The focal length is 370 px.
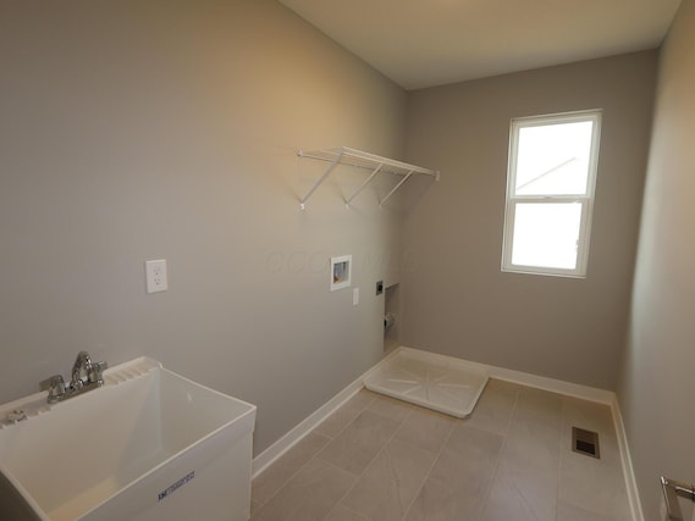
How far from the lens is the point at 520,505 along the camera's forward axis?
1.87 m

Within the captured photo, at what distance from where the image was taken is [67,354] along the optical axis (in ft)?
4.00

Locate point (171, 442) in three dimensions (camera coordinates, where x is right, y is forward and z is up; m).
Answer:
(-0.67, 1.39, -0.69)

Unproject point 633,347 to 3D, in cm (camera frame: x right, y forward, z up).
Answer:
(177, 231, -54)

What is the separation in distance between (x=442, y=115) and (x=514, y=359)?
2222 mm

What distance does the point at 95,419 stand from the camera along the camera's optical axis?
4.01 feet

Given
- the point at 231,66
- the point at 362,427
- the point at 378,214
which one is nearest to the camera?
the point at 231,66

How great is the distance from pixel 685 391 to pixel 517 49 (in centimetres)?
224

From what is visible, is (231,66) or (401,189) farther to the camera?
(401,189)

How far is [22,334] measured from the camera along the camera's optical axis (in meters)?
1.12

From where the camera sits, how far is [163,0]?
139 cm

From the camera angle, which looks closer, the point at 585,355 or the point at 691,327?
the point at 691,327

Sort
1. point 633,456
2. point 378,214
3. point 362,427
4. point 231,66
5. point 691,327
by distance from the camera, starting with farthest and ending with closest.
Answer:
point 378,214 > point 362,427 > point 633,456 > point 231,66 > point 691,327

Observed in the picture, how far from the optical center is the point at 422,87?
3.28 meters

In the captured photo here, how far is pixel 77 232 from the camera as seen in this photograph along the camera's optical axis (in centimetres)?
121

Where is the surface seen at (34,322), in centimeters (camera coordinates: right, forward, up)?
(-98, 114, -20)

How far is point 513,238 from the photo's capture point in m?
3.14

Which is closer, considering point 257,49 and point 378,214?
point 257,49

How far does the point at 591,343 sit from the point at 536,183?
4.35 ft

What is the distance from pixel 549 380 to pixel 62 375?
327 cm

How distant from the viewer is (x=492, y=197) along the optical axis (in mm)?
3115

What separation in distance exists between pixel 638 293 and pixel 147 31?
2.96 metres

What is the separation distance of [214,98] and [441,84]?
7.47ft
